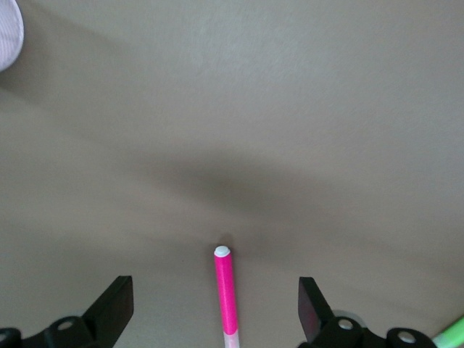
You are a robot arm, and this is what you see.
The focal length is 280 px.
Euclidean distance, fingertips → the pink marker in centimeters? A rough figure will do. Approximately 11 cm.
